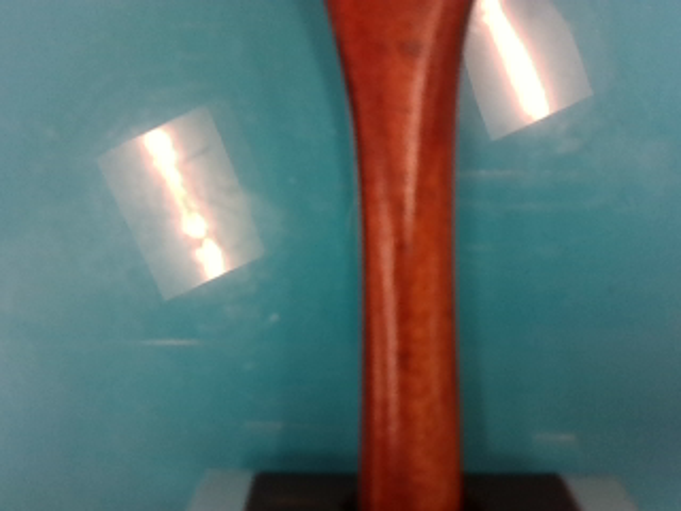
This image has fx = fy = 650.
Prompt: Tell me how far it is between the surface at 128,141 and the surface at 494,60. Roughly is fine. Tell me briefly.
Response: Just about 2 in.

Prompt: So how far is the surface at 505,88 from the surface at 3,326? Roughly is fine. Tell me briefly.
Response: Around 4 in.

Prompt: Guess how far the surface at 565,103 is from the lens. Roughly is fine. Answer in a sentence.
Response: It's about 4 in away.

Prompt: How far into the scene is the surface at 3,326, counting from the camera? Roughly is fine. Tell me briefly.
Response: About 4 in from the camera.

Prompt: Is the surface at 494,60 less than 6 in from the camera? Write 1 for yes and 0 for no.
Response: 1

Prompt: Could you estimate how far the surface at 520,147 is from the camera? Roughly is fine. Tell me briefly.
Response: Roughly 4 in.

